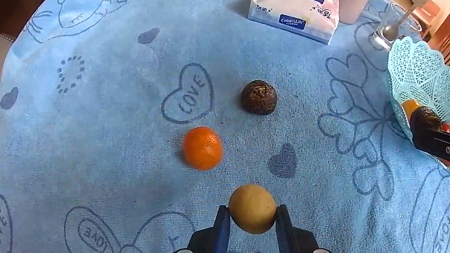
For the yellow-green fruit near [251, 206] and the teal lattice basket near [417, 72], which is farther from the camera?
The teal lattice basket
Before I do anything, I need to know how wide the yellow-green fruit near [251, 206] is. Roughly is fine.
Approx. 25 millimeters
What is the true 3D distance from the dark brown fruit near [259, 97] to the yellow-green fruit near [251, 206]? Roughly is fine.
Approx. 146 millimeters
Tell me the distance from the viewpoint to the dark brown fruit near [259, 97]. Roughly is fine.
Approx. 230 millimeters
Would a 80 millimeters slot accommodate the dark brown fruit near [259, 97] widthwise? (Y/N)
Y
